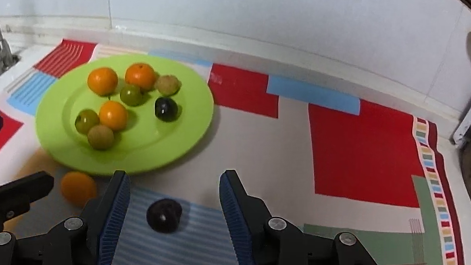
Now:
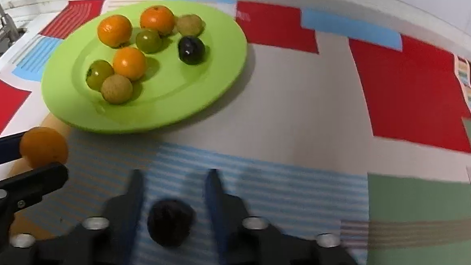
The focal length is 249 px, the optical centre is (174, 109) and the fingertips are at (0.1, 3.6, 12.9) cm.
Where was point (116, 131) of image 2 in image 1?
[97, 173]
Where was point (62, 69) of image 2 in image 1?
[54, 109]
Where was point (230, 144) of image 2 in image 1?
[192, 193]
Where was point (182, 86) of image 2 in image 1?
[155, 139]
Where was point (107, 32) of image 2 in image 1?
[96, 82]
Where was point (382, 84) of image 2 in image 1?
[332, 146]
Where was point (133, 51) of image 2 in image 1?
[117, 105]
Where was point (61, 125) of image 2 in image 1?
[50, 161]
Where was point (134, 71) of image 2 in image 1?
[117, 123]
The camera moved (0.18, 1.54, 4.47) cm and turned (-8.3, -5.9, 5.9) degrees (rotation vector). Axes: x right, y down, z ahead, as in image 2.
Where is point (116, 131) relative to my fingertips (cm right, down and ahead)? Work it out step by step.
Match in image 1: (97, 173)
Lens distortion: too large to triangulate
Depth ≈ 17.8 cm
Right of the camera = (x - centre x) * depth / focal length = (116 - 174) * 17.8 / 249 = -4.1 cm
Down from the camera = (y - centre y) * depth / focal length = (131 - 109) * 17.8 / 249 = 1.6 cm
From the fingertips = (right, down, depth) - fingertips = (-4.1, 1.6, 17.8) - (0.1, 3.6, 12.9) = (-4.2, -2.0, 4.9) cm
Between the fingers? no
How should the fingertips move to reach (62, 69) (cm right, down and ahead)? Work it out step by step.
Match in image 1: (54, 109)
Lens distortion: too large to triangulate
Depth ≈ 24.9 cm
Right of the camera ≈ -12.2 cm
Down from the camera ≈ -4.3 cm
From the fingertips = (right, down, depth) - fingertips = (-12.2, -4.3, 24.9) - (0.1, 3.6, 12.9) = (-12.3, -7.9, 12.0) cm
Between the fingers? no
